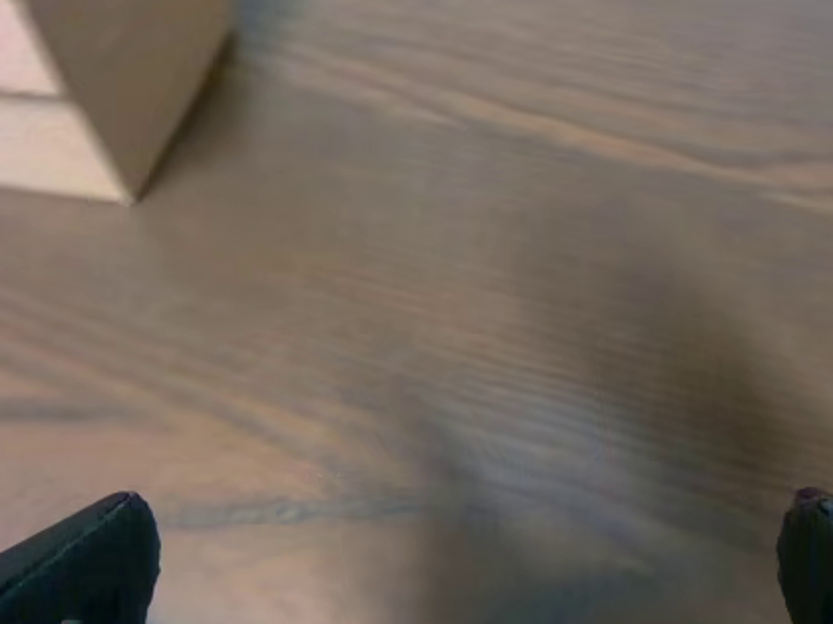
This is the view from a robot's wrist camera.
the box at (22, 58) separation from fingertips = 22.2 cm
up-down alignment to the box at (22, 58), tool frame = up 5.8 cm
